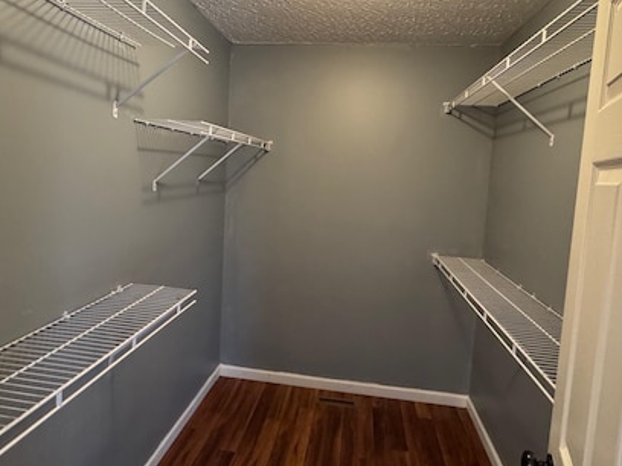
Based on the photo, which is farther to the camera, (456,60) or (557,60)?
(456,60)

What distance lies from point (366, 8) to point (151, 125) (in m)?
1.16

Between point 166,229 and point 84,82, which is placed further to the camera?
point 166,229

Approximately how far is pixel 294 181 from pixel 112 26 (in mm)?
1499

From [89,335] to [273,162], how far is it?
5.58ft

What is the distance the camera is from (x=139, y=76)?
1.63 metres

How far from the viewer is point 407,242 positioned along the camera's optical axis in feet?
8.78

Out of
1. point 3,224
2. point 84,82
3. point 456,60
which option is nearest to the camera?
point 3,224

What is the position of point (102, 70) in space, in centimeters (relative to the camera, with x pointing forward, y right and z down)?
(140, -73, -57)

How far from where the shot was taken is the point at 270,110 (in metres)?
2.63

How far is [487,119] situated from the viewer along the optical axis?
8.21 ft

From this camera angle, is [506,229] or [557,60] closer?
[557,60]

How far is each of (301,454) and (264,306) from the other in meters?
0.94

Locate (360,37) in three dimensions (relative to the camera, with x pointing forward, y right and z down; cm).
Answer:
(238, 29, -116)

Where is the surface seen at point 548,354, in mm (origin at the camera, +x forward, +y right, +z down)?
(1296, 716, 361)

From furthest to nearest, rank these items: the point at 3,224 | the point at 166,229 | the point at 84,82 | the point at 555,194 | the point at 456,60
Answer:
the point at 456,60 > the point at 166,229 > the point at 555,194 > the point at 84,82 > the point at 3,224

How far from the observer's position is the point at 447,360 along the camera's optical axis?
2.77 m

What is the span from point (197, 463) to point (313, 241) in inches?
54.4

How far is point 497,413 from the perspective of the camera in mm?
2229

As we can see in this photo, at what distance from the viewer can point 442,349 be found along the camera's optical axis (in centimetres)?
276

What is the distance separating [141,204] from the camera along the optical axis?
5.69 feet

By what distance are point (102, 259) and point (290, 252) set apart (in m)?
1.42

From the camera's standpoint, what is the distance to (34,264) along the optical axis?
1.20 meters
